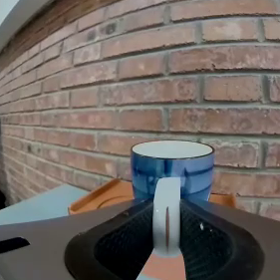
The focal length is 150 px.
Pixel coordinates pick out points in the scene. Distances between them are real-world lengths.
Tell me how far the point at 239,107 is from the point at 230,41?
0.414 ft

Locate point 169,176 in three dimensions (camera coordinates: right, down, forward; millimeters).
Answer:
(22, 28, 110)

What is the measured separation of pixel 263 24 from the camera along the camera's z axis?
0.169 metres

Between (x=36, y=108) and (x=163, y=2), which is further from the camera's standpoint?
(x=36, y=108)

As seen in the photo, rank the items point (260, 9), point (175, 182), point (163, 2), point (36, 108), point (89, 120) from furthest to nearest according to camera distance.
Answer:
point (36, 108)
point (89, 120)
point (163, 2)
point (260, 9)
point (175, 182)

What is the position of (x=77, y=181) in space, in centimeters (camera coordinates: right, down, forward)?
(-19.2, 12.7, 44.9)

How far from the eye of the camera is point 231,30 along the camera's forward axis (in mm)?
201

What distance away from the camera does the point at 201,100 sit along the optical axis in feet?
0.820

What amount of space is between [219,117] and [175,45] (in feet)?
0.549

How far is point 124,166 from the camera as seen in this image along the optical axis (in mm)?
352

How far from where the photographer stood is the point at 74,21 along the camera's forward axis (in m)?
0.393

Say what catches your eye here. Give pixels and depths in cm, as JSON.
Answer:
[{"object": "white handle", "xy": [165, 214], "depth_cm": 9.7}, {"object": "blue cup", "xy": [172, 168], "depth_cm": 11.0}, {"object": "brick wall", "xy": [270, 72], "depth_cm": 18.2}]

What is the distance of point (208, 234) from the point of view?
0.229ft

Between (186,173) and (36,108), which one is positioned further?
(36,108)

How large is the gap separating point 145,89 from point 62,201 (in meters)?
0.347

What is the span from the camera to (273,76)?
0.180 m

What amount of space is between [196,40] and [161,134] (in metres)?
0.197

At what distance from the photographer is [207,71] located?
0.236 m
